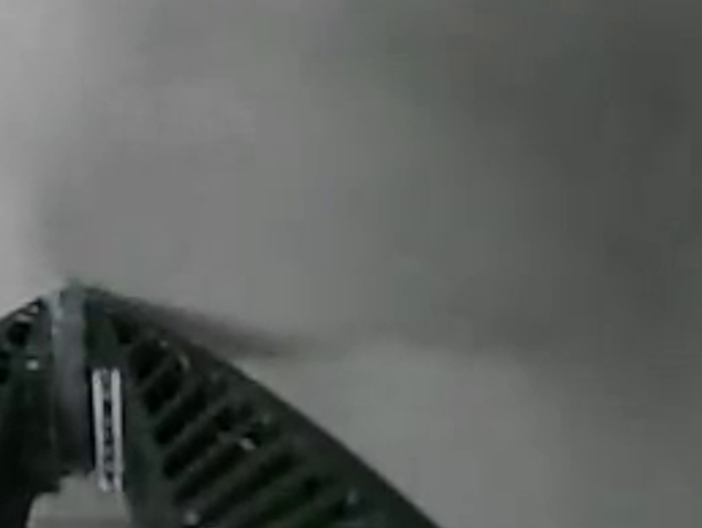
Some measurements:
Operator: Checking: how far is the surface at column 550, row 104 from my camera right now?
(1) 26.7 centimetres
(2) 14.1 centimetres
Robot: (2)
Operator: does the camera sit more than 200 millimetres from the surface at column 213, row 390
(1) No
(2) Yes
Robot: (1)
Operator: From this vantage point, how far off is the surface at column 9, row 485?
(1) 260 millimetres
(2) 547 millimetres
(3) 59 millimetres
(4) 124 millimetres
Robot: (4)
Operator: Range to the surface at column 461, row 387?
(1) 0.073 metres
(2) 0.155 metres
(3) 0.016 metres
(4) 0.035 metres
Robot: (2)
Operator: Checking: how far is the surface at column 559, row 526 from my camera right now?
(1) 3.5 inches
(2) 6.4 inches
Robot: (2)
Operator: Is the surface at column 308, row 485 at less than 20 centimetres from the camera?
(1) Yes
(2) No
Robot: (1)
